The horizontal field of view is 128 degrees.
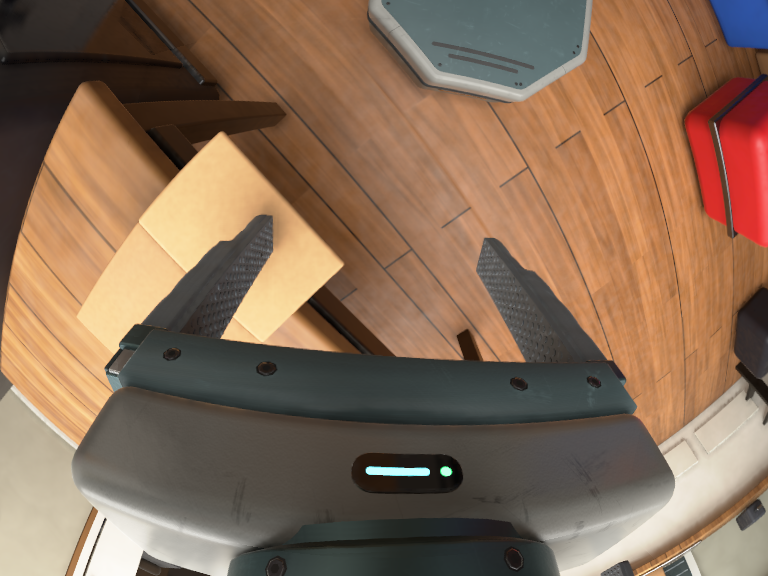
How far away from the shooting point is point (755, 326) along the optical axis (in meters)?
1.19

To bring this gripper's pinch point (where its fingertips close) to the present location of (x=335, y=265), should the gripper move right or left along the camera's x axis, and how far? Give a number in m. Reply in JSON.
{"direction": "left", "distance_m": 0.028}

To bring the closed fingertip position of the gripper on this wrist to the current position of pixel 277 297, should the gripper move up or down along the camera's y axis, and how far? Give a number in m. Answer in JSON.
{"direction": "down", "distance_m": 0.034}

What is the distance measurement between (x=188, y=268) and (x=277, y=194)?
7.5 cm

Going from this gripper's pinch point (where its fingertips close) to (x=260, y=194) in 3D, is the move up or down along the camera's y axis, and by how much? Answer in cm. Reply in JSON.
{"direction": "up", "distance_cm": 3.0}

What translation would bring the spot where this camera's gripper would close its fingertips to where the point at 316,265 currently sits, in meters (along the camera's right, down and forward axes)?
(-0.040, 0.013, 0.013)

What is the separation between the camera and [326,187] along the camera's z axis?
40.66 inches

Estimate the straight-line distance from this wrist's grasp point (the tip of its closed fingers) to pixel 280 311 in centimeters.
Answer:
7.9

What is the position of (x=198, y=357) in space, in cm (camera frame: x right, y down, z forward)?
(-4.3, 1.6, 7.0)

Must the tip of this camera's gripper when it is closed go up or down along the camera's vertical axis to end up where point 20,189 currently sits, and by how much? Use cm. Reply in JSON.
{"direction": "up", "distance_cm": 13.2}

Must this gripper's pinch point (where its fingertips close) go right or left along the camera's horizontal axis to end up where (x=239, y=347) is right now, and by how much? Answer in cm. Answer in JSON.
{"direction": "left", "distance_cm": 3.1}

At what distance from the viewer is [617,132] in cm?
93.4

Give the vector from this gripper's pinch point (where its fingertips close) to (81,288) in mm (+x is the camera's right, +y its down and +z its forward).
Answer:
(-369, 28, 102)

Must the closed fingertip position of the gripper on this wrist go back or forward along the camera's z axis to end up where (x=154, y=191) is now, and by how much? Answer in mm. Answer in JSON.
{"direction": "forward", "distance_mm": 57}

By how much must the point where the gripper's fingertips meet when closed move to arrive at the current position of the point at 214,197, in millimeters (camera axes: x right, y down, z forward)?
(-100, -28, -18)

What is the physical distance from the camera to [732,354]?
156.8cm

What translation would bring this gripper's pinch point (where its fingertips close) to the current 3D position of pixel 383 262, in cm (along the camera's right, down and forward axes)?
(0.2, -5.9, 95.8)

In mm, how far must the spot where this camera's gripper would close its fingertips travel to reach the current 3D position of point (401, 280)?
996

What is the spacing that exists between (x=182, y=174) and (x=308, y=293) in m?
0.11
